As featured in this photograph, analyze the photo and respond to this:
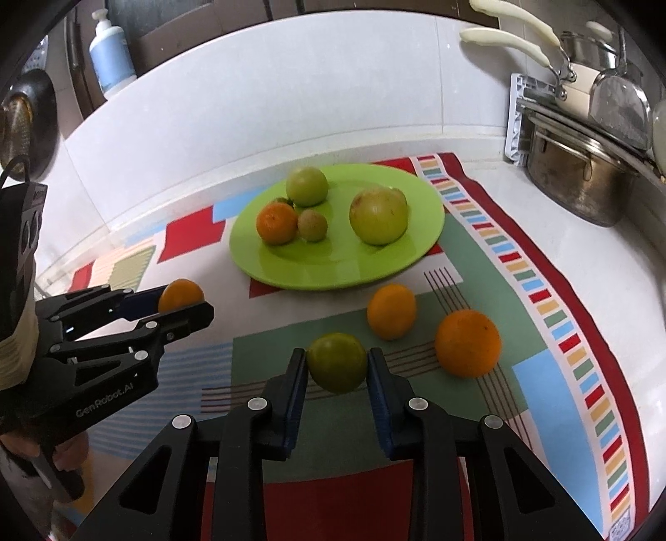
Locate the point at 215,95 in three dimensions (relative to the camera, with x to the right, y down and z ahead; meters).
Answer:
(-0.155, -0.243, 0.234)

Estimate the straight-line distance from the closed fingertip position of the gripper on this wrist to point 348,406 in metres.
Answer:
0.038

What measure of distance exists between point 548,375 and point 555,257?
0.135 meters

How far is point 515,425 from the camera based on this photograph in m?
0.110

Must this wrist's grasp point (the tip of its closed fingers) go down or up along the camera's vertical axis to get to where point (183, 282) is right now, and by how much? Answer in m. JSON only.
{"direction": "up", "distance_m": 0.039}

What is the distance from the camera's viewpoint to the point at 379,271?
18.6 cm

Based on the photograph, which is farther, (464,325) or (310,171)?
(310,171)

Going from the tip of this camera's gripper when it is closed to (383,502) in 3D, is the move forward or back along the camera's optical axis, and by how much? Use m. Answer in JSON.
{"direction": "back", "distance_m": 0.030}

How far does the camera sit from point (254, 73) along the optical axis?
0.225 metres

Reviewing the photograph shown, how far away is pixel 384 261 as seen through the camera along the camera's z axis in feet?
0.642

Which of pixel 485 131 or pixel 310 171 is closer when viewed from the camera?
pixel 310 171

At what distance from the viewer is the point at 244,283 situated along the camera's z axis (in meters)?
0.227

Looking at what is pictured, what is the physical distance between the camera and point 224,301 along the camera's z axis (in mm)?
215

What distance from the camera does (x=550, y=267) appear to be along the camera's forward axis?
18.1cm

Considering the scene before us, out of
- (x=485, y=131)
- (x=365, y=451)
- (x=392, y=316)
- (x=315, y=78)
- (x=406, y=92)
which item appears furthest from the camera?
(x=485, y=131)

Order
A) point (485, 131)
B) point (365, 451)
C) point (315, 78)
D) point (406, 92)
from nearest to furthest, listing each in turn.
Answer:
point (365, 451) → point (315, 78) → point (406, 92) → point (485, 131)

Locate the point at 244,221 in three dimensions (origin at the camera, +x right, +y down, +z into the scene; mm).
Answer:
(-103, -72, 267)

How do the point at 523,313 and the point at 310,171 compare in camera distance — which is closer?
the point at 523,313

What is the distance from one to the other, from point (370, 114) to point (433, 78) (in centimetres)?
11.5

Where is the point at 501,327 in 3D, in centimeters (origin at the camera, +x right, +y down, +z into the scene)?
(11.9, 3.0, 15.6)

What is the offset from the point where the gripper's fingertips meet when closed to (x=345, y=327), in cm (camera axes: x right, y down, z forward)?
(0.5, -0.7, 5.0)

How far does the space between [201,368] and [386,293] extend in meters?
0.149

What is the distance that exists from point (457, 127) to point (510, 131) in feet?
0.312

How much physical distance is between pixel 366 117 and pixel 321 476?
38.8 centimetres

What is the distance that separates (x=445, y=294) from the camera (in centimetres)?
18.4

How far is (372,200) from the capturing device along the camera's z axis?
193mm

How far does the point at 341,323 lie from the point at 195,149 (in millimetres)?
311
